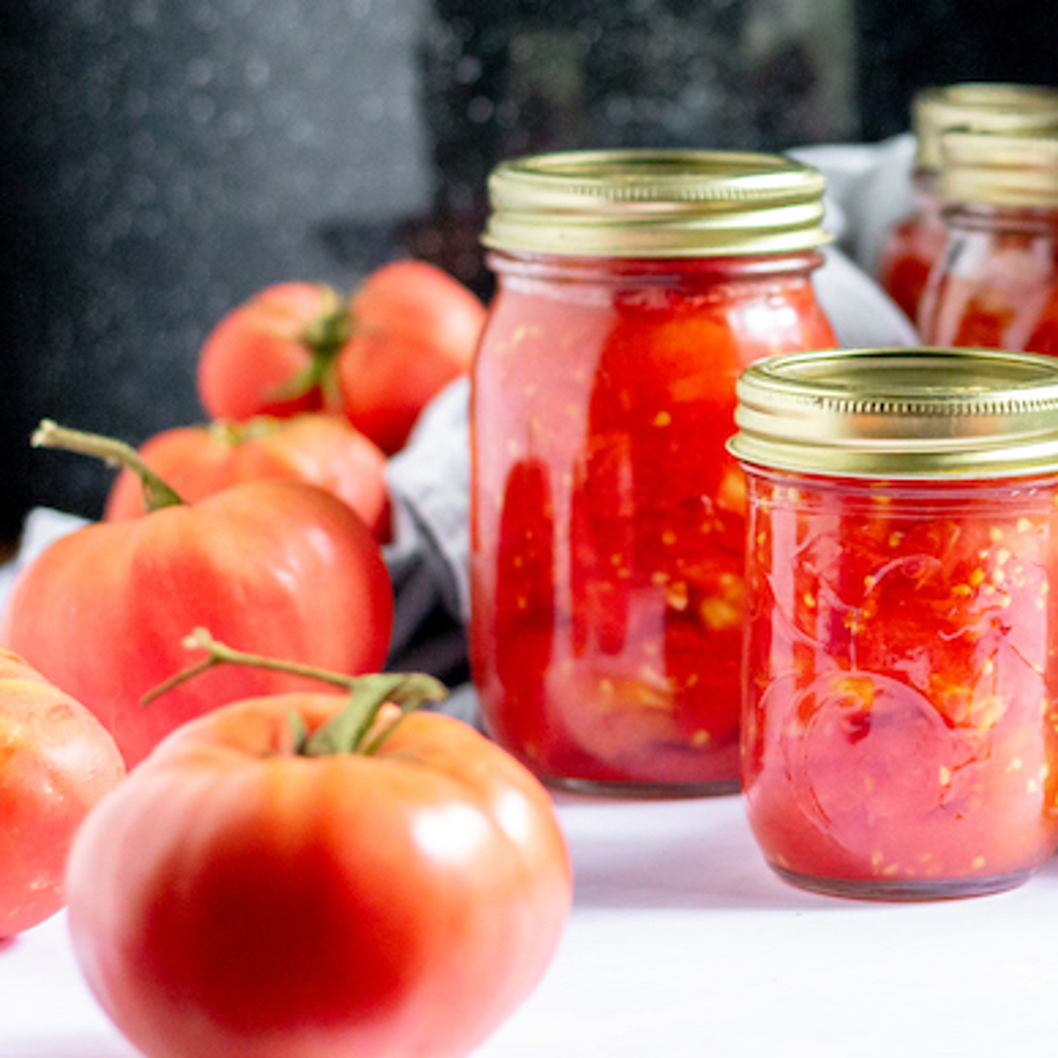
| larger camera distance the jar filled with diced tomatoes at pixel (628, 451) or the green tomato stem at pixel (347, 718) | the jar filled with diced tomatoes |
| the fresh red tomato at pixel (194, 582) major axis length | 8.0 cm |
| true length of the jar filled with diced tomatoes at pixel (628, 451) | 13.2 cm |
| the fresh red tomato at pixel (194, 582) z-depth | 63.9 cm |
